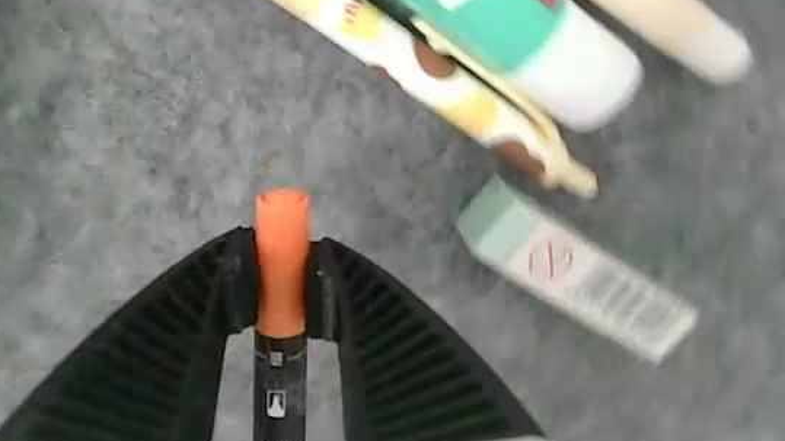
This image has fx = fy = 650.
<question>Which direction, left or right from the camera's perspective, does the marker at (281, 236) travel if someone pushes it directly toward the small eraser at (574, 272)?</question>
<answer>Right</answer>
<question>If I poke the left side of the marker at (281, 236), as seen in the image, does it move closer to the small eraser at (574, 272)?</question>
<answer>Yes</answer>
